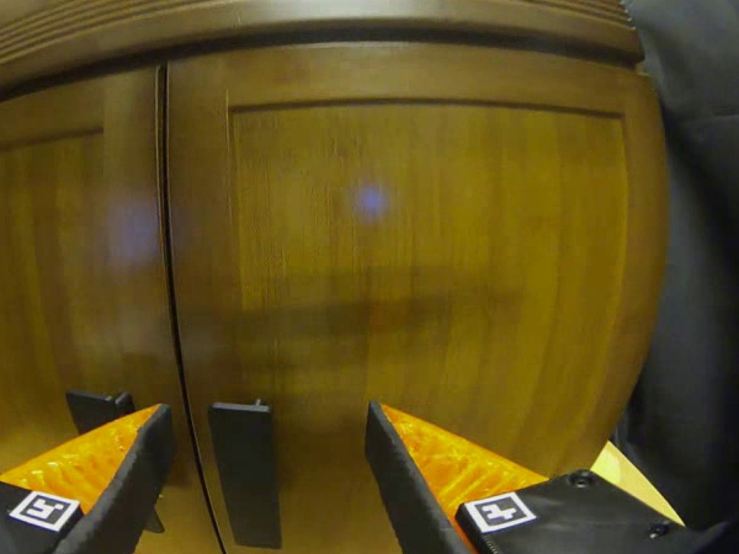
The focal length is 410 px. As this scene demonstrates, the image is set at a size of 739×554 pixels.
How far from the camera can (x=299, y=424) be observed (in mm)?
203

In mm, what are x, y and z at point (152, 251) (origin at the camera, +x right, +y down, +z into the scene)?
(-105, -13, 173)

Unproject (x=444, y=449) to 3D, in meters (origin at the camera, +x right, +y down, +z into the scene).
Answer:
(0.027, 0.063, 0.117)

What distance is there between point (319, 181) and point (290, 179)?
0.013 meters

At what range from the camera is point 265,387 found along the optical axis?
19.5 centimetres

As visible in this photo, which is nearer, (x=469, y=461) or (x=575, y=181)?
(x=469, y=461)

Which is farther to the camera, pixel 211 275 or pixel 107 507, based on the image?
pixel 211 275

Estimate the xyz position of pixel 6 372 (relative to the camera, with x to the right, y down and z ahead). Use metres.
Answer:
(-0.244, 0.086, 0.184)

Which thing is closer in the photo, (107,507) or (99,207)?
(107,507)

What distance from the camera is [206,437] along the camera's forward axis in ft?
0.669

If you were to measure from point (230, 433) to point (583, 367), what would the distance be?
198 millimetres

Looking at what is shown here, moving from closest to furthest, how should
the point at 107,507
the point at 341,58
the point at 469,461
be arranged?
1. the point at 107,507
2. the point at 469,461
3. the point at 341,58

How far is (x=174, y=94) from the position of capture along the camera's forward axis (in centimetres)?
15.4

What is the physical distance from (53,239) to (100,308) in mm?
52

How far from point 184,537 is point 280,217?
1.005 ft

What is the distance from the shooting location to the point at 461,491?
0.092 meters

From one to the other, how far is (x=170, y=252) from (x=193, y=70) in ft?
0.341

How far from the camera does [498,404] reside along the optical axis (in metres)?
0.208

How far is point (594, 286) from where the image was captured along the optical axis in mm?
194

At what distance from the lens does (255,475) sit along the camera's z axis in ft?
0.619

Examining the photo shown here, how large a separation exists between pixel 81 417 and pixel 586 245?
28.5 cm

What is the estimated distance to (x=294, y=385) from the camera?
7.72 inches

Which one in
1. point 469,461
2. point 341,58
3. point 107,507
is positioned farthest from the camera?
point 341,58
